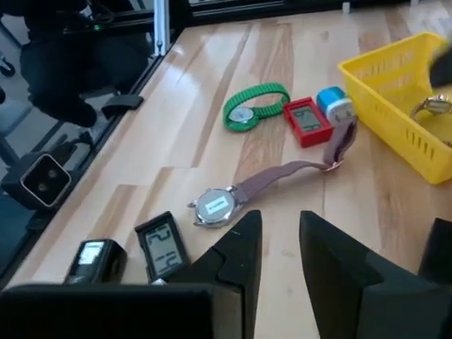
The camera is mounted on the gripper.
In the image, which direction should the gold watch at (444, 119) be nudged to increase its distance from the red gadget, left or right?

Right.

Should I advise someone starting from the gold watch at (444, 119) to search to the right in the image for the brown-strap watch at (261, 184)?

No.

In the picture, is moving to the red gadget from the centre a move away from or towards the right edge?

Towards.

